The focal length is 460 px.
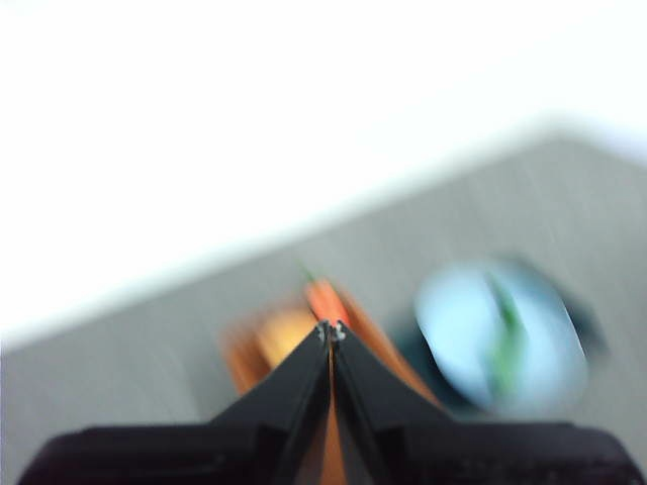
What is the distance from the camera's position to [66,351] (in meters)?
0.753

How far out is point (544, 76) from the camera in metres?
1.064

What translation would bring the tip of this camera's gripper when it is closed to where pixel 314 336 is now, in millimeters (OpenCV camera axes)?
(-4, -3, -15)

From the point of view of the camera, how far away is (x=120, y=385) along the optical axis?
2.241 ft

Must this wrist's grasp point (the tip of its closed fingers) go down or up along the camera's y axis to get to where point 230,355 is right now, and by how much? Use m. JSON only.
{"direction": "down", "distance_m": 0.126}

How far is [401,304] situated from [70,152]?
0.557 metres

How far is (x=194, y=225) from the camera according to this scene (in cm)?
82.6

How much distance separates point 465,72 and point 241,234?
581 mm

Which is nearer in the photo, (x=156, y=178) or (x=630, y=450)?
(x=630, y=450)

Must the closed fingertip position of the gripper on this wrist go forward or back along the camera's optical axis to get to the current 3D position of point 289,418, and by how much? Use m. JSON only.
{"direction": "back", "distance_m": 0.053}

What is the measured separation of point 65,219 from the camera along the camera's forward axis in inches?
27.90

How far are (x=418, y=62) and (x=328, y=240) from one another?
0.394 metres

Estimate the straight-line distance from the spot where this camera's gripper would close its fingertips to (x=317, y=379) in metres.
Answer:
0.030

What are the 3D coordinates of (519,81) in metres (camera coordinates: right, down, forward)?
(0.429, -0.369, 1.052)

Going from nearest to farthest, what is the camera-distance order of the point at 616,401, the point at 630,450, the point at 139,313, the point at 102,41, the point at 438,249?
the point at 630,450 → the point at 616,401 → the point at 102,41 → the point at 139,313 → the point at 438,249

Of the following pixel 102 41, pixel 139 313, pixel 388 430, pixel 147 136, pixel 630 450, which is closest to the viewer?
pixel 388 430

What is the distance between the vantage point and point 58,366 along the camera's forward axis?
728mm

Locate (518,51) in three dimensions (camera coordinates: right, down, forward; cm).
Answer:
(41.1, -42.3, 101.4)

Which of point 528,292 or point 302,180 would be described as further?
point 302,180

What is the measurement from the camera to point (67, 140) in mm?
666

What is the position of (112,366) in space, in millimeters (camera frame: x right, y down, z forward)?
(-338, 191, 715)

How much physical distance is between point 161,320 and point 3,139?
13.96 inches

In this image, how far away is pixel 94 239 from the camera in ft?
2.441

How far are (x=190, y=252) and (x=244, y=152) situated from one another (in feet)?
0.684

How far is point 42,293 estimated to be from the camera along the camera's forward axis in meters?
0.740

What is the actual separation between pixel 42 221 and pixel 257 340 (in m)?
0.372

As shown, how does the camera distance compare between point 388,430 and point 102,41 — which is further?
point 102,41
